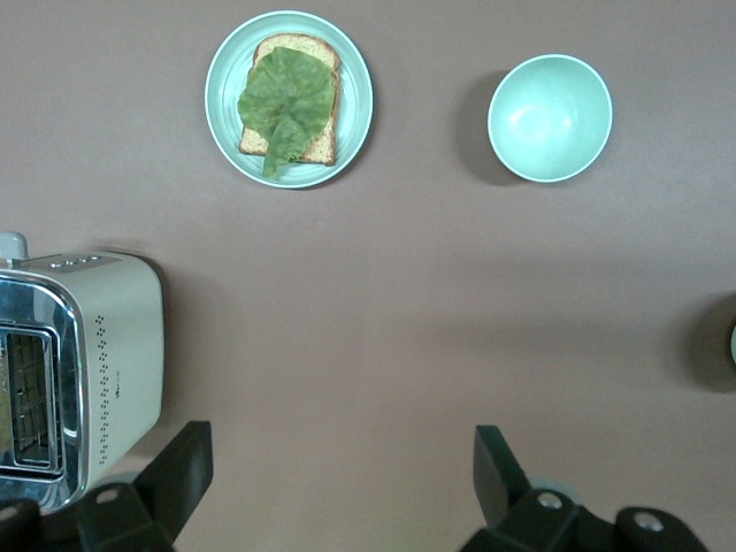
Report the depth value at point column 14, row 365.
It's 45.0 cm away.
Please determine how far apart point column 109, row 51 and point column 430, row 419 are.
That's roughly 62.3 cm.
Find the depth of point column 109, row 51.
The depth is 54.1 cm.
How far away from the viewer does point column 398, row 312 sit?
I'd say 58.6 cm.
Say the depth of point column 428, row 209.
56.1 cm, roughly.
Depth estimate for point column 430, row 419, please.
61.1 cm or so.
